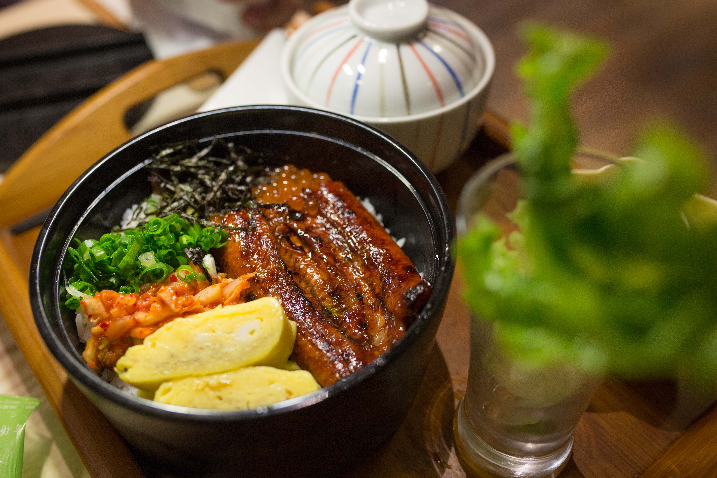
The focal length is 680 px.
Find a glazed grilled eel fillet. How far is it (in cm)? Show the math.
Position in the image: (328, 278)
Opposite edges: (245, 209), (394, 341)
Size in pixels = sqrt((394 - 245)**2 + (341 - 209)**2) = 199 px
True size ~ 8.5 cm
Distance from the camera = focal length * true size / size in pixels = 680 * 8.5 / 199 = 29.0 cm
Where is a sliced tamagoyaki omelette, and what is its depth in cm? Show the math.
Position in the image: (211, 344)
Opposite edges: (115, 370), (295, 324)
Size in pixels = sqrt((295 - 115)**2 + (370 - 324)**2) = 186 px
True size ~ 6.7 cm
Distance from the camera = focal length * true size / size in pixels = 680 * 6.7 / 186 = 24.5 cm
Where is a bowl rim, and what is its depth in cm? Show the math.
Position in the image: (261, 411)
Opposite edges: (40, 328), (450, 251)
Size in pixels = sqrt((450 - 40)**2 + (328 - 251)**2) = 417 px
True size ~ 14.3 cm
Distance from the camera = focal length * true size / size in pixels = 680 * 14.3 / 417 = 23.3 cm
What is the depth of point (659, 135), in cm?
15.9
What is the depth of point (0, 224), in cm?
35.6
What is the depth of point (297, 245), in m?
0.308
